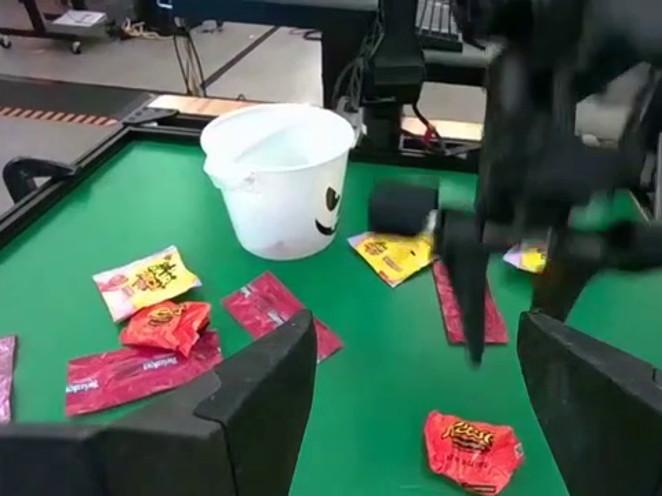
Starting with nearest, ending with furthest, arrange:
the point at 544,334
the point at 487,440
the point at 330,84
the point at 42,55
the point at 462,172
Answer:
the point at 544,334 → the point at 487,440 → the point at 462,172 → the point at 330,84 → the point at 42,55

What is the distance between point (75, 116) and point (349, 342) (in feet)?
9.745

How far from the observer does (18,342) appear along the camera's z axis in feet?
1.300

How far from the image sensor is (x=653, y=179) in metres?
0.544

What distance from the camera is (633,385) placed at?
0.063 meters

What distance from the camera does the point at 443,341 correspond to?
0.383 metres

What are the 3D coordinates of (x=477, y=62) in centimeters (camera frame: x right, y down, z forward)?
(28.3, -35.7, 83.4)

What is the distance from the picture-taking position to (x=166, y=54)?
3.667 metres

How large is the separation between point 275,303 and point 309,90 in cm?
294.8

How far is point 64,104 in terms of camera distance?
9.612ft

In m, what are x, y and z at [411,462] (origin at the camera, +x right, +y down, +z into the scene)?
(0.056, 0.149, 0.303)

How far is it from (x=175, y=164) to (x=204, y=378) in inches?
23.40

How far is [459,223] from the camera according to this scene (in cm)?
25.1

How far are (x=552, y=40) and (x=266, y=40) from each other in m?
4.130

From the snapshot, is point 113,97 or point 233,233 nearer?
point 233,233

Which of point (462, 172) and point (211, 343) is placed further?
point (462, 172)

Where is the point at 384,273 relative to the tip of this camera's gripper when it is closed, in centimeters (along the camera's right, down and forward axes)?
(3.2, 0.6, 34.1)

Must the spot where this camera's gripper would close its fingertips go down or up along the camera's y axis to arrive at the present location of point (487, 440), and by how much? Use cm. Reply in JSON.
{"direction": "down", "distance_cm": 11.0}

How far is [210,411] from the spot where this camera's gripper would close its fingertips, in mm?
59

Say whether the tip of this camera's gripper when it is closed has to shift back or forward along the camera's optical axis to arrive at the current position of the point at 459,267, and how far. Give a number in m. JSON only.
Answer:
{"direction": "forward", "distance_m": 0.142}

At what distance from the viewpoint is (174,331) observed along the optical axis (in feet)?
1.228

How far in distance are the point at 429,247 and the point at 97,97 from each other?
3.144 m

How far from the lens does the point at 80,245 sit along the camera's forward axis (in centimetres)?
49.4

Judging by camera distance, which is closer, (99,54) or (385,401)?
(385,401)

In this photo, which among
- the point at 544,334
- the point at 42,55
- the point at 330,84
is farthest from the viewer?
the point at 42,55

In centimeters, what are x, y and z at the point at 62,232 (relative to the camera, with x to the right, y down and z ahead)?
(-28.7, -1.7, 51.1)

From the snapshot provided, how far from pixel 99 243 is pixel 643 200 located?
669mm
